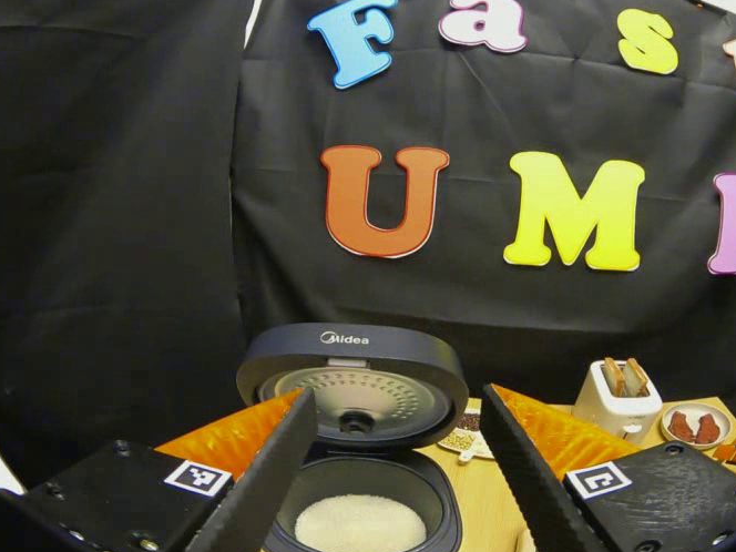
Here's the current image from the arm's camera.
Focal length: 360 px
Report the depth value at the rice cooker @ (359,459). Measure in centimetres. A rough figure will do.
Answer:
40
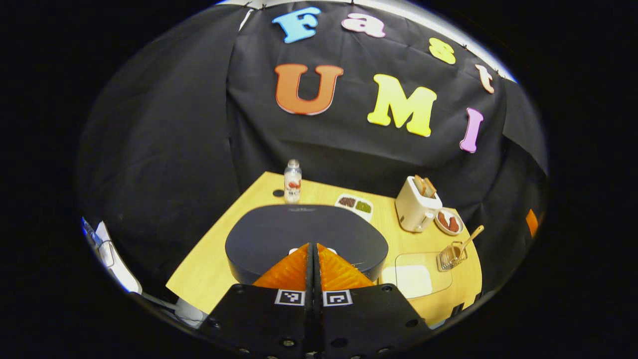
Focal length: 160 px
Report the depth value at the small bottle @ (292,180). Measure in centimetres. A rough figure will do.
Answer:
51
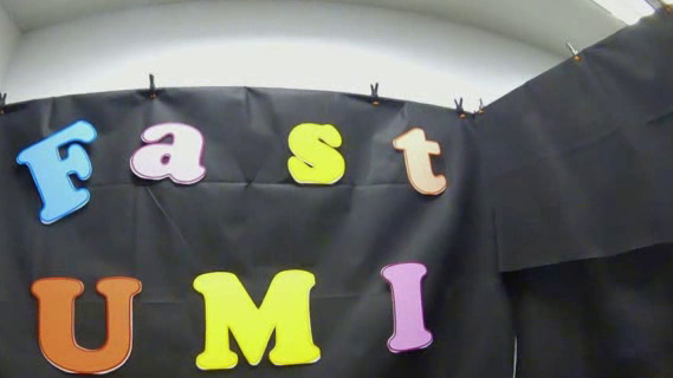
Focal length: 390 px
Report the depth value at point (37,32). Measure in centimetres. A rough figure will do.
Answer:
144
